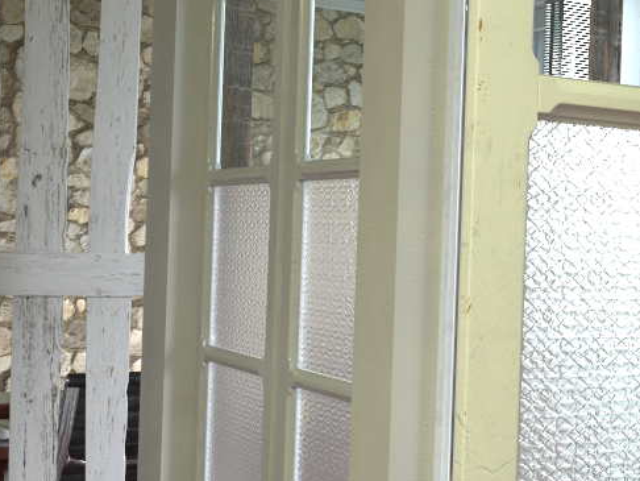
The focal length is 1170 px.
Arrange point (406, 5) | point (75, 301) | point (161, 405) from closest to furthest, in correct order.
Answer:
1. point (406, 5)
2. point (161, 405)
3. point (75, 301)

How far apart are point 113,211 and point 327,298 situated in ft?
3.68

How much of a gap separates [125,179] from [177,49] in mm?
527

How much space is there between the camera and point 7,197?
5.98 meters

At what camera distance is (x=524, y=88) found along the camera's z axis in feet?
3.34

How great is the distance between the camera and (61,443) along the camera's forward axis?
11.7 feet

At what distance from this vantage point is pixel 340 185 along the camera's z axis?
2.29 m

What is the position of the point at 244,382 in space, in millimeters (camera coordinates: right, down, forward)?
(-173, 327, 2692)

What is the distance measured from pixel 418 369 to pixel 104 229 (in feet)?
5.09

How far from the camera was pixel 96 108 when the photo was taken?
3.24 m

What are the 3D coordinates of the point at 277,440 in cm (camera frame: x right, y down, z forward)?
(-9, 43, 249)

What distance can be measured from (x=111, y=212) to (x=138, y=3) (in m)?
0.59

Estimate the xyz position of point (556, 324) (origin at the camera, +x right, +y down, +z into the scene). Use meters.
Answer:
(0.22, 0.08, 1.06)

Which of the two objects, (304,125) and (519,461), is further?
(304,125)

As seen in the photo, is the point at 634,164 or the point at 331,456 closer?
the point at 634,164

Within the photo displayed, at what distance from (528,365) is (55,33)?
7.93 feet

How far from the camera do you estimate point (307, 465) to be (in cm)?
239

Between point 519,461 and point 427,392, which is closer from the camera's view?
point 519,461

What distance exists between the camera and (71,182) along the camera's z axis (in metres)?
6.12

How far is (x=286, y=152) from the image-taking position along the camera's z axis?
8.28ft

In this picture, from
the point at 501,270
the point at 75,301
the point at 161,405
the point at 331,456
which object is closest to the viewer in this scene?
the point at 501,270

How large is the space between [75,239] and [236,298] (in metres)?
3.56

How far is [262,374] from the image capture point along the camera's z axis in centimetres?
257
